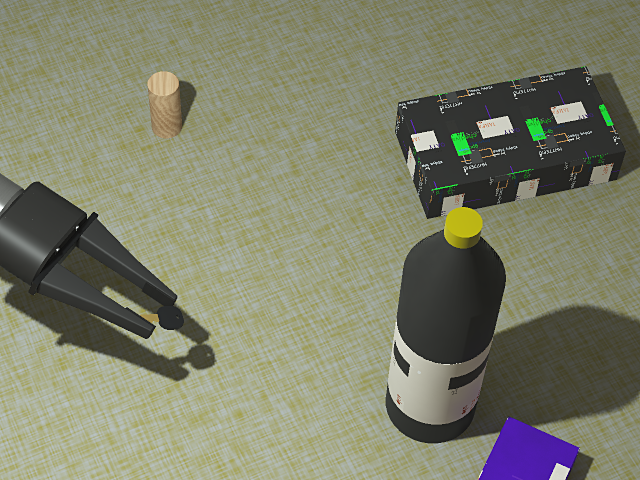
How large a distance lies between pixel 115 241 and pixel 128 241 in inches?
6.59

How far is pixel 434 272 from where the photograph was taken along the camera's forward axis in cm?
129.2

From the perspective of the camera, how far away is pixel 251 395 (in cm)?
152.1

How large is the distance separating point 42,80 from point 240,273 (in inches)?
13.28

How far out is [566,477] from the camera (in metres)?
1.45

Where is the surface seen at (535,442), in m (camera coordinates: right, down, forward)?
(0.203, 0.191, 1.471)

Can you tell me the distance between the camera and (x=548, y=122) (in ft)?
5.42

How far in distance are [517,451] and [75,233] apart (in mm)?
459

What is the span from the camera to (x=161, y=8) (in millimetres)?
1796

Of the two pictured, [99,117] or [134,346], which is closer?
[134,346]

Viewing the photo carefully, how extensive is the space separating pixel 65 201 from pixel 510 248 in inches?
18.65

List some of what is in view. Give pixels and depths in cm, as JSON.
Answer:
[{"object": "box", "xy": [508, 141], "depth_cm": 163.7}, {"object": "key", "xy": [167, 317], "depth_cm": 142.8}]

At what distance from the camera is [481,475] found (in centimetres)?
145.0

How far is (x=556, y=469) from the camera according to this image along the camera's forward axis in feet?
4.78

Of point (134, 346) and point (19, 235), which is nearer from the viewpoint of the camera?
point (19, 235)

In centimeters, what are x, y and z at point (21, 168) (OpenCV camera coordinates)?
(-31.8, -7.6, 166.4)

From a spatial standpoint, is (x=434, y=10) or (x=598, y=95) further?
(x=434, y=10)

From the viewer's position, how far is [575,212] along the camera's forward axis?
165.3 centimetres
